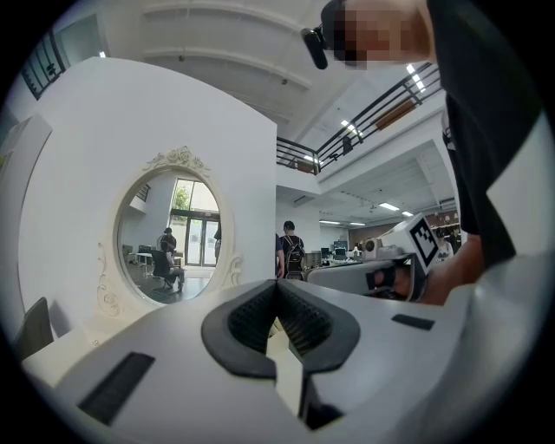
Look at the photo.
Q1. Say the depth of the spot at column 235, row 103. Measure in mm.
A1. 697 mm

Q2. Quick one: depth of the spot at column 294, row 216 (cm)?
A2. 426.2 cm

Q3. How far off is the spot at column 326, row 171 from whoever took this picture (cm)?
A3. 278.6 cm

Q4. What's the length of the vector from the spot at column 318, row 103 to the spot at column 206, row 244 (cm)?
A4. 455.0 cm

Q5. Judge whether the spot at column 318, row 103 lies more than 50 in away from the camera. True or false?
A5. True

